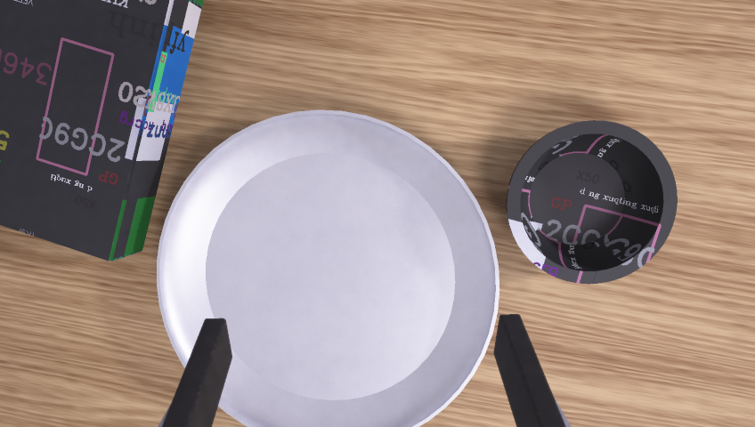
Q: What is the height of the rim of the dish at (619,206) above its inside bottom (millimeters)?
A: 17
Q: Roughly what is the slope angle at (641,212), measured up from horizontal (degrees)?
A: 64
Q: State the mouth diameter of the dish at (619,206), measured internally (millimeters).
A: 48
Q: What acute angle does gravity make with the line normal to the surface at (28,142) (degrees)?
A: 0
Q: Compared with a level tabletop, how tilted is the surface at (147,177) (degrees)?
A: 90
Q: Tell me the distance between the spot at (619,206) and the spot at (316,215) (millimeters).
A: 117
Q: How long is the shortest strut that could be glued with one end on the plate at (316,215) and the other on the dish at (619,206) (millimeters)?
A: 7
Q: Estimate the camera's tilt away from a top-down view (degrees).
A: 9
